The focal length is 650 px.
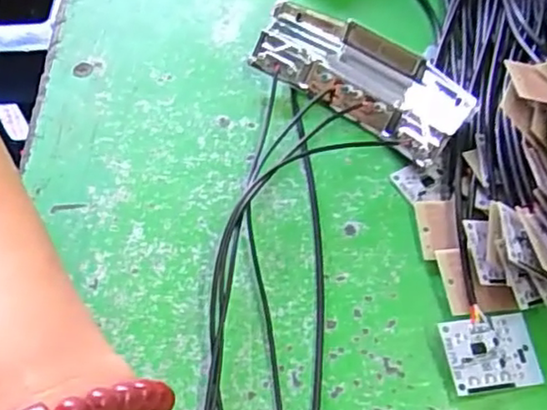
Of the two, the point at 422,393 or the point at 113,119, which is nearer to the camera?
the point at 422,393

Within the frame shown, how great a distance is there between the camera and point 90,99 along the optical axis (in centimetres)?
30.3

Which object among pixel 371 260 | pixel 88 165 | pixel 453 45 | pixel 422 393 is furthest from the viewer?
pixel 453 45

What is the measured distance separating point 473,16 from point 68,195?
0.202m

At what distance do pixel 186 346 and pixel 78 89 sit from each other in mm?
142

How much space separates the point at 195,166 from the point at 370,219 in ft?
0.255

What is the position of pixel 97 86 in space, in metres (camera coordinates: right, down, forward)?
(-0.084, -0.057, 0.307)

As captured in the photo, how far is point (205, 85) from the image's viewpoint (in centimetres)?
30.6

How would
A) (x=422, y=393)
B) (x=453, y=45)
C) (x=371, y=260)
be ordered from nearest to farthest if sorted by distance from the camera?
1. (x=422, y=393)
2. (x=371, y=260)
3. (x=453, y=45)

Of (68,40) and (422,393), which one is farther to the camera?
(68,40)

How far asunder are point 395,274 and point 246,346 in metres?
0.063

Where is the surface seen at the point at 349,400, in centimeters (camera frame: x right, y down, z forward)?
(2.6, 6.7, 22.5)

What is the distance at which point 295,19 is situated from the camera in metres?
0.296

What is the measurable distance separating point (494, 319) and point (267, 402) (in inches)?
3.37

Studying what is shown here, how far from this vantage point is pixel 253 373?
0.230 metres

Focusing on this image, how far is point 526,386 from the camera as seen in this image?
0.226 metres

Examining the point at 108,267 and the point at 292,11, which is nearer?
the point at 108,267

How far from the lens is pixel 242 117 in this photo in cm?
29.3

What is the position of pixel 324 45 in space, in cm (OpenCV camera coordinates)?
(2.3, -7.2, 29.7)

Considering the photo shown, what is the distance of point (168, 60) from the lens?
1.029 feet

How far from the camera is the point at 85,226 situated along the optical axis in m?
0.265

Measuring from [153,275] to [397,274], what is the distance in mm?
94

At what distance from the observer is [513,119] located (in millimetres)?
249
